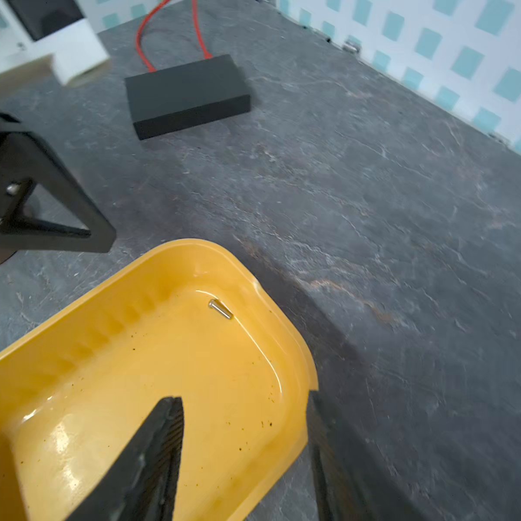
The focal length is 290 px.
claw alignment to the black block located at (183, 96) (centimeters; count left and down as positive) = [9, -9]
remaining end effector advance to the black block located at (183, 96) (centimeters) = 38
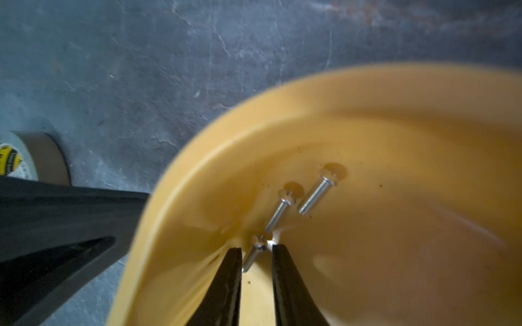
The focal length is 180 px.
claw alignment to the screw located at (327, 181) (centimeters; positive means left and down) = [-3, -4]
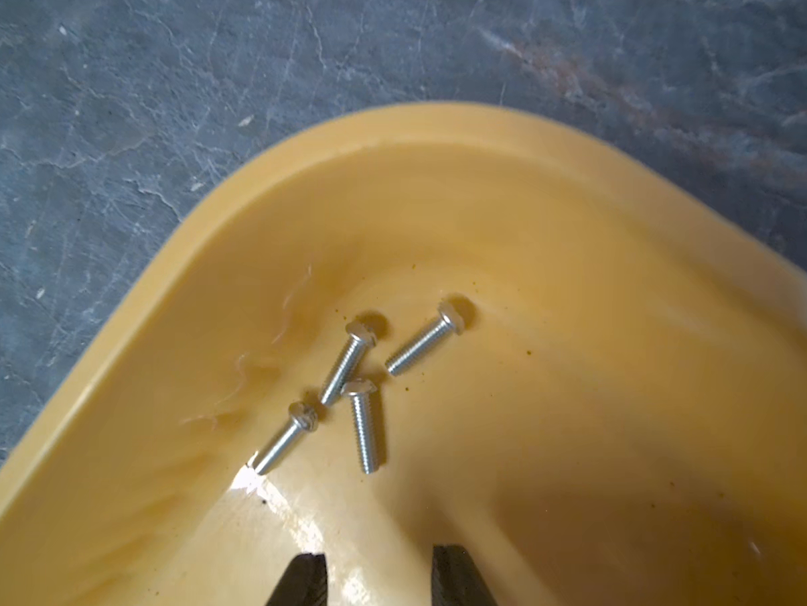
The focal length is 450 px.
claw alignment to the screw located at (449, 322) (centimeters; positive means left and down) = [-2, -4]
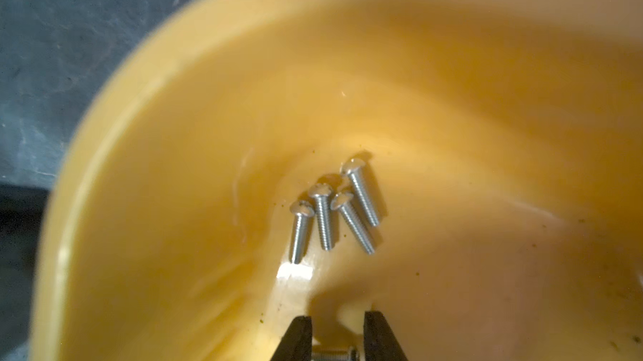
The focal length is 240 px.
claw alignment to the screw located at (320, 191) (centimeters; use signs: + is left and down) = [1, -5]
